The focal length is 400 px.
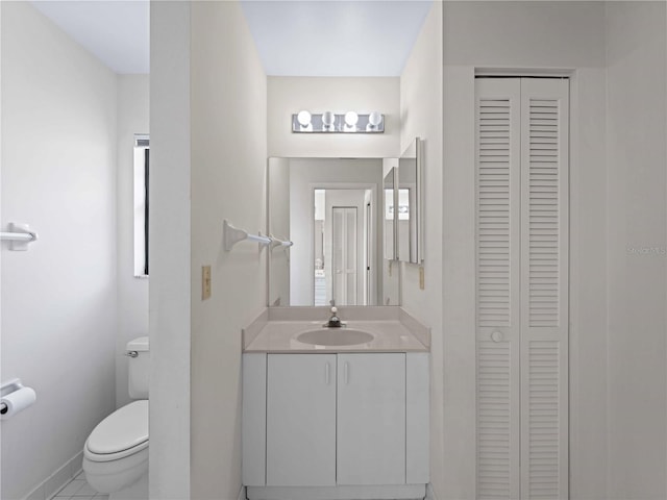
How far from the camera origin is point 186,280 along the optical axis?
1.22 m

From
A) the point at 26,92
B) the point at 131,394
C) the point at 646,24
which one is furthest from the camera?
the point at 131,394

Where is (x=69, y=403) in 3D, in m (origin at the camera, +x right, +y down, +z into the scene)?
(-1.47, 0.86, 2.20)

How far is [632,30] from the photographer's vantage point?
160 centimetres

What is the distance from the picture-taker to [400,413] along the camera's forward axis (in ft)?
6.34

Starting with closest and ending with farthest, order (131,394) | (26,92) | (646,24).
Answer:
1. (646,24)
2. (26,92)
3. (131,394)

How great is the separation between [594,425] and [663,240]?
34.4 inches

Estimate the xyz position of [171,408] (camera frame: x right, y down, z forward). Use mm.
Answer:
(-498, 489, 1217)

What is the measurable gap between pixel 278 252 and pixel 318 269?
29 centimetres

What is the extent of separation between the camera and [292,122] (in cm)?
268

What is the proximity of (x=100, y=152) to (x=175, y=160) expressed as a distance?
63.0 inches

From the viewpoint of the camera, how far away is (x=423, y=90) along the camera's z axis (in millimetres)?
2061

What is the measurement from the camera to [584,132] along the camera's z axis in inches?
69.2

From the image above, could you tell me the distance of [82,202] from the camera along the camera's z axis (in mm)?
2295

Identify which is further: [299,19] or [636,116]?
[299,19]

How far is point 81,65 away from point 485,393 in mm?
2787

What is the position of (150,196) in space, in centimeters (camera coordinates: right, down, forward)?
(-57, -17, 122)

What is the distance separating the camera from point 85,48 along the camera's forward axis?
2.31m

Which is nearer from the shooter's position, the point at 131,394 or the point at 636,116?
the point at 636,116

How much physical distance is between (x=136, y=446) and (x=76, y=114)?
1818mm

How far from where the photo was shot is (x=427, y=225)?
1.99 meters

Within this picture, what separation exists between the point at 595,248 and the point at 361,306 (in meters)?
1.39
